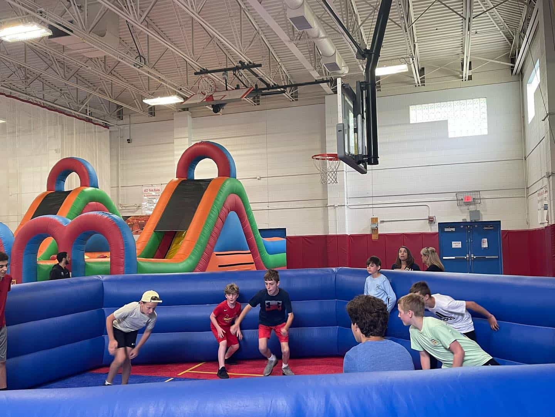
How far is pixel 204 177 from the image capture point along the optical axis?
1805 centimetres

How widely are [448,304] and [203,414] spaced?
3.02 m

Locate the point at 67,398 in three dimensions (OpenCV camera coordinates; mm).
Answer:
(-737, 667, 1805)

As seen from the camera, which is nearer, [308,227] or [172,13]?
[172,13]

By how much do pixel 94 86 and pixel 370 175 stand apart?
9391 millimetres

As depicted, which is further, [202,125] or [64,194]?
[202,125]

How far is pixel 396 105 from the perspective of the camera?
51.4 feet

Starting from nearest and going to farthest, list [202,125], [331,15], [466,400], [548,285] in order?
[466,400] → [548,285] → [331,15] → [202,125]

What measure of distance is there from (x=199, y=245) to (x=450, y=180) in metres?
9.10

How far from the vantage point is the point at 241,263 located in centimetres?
1017

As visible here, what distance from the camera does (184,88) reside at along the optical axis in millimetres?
15617

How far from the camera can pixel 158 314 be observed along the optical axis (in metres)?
6.01

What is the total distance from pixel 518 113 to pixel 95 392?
48.9ft

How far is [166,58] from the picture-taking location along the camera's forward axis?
14.8 meters

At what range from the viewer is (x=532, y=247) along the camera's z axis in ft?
44.0

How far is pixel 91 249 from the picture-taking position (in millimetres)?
11312

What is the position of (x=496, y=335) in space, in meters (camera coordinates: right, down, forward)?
(1.87, 1.09, 4.39)

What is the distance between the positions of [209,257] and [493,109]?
32.8ft

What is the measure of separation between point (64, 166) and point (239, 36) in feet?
16.5

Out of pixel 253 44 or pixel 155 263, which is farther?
pixel 253 44

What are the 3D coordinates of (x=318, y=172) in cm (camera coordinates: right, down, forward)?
(133, -117, 1650)

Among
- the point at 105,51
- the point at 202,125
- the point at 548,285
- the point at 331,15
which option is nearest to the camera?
the point at 548,285

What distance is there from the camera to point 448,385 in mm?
1841
